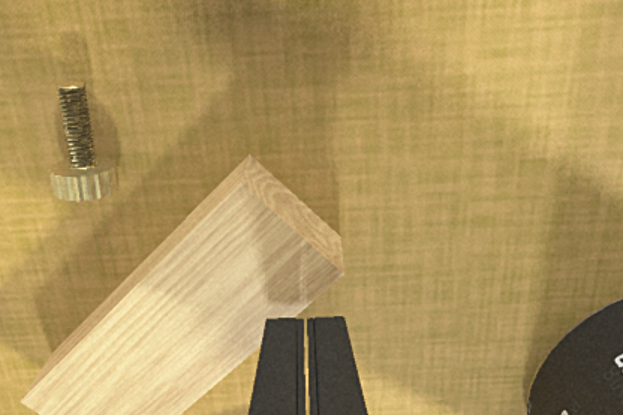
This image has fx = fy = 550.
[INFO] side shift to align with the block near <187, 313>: 3 cm to the left
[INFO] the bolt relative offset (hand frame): 5 cm to the left, then 3 cm up, then 2 cm forward
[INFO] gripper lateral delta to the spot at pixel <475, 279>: 4 cm to the right
